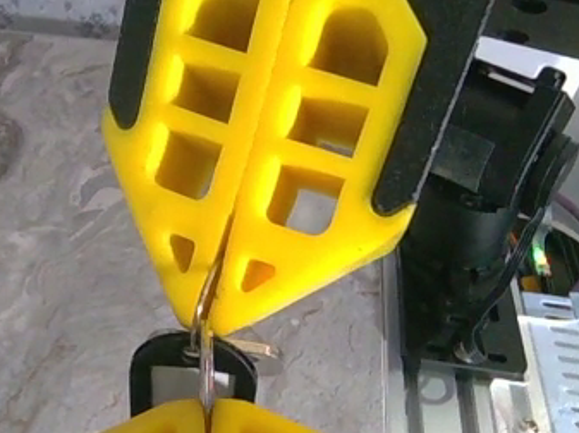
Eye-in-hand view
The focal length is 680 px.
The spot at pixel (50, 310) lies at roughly 40.8 centimeters from the camera.
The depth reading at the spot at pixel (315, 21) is 9.7 centimeters.
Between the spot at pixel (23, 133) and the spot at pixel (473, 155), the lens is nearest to the spot at pixel (473, 155).
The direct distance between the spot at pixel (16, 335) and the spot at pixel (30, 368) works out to 2.6 centimeters.
